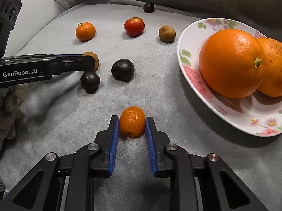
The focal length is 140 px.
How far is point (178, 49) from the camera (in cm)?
14.1
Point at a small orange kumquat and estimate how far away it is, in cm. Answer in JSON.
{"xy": [132, 121], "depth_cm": 11.7}
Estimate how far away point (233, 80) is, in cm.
8.5
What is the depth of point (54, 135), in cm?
13.7
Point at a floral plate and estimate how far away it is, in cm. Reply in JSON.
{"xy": [188, 69], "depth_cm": 12.8}
